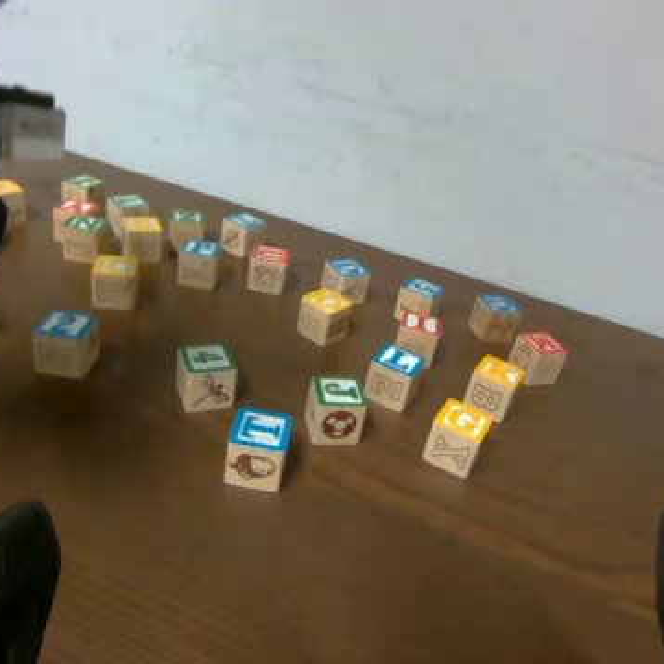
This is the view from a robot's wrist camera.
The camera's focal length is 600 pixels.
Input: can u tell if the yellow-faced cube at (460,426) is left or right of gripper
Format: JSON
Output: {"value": "right"}
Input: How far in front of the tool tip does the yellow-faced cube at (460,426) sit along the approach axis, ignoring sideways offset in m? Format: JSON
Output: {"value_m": 0.230}
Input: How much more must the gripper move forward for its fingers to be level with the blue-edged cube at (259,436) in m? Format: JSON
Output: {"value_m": 0.191}
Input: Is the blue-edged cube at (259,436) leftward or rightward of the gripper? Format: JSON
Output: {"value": "left"}
